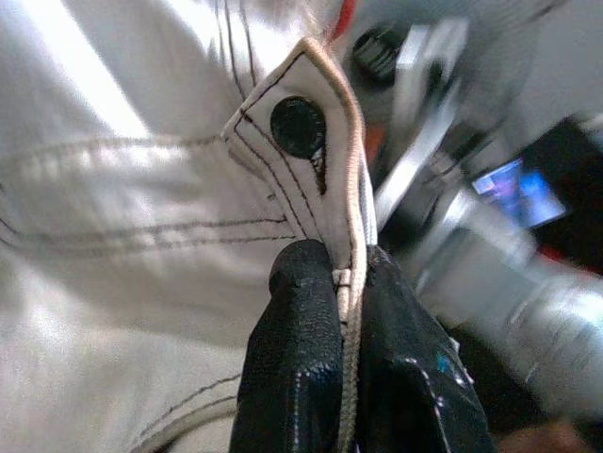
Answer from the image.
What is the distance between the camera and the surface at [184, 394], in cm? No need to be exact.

11cm

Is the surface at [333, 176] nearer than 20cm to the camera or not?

Yes

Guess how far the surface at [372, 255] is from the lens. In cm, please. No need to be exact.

8cm

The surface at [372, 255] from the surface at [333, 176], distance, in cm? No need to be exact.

2cm

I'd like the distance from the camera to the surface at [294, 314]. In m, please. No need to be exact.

0.06m

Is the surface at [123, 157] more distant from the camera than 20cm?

No

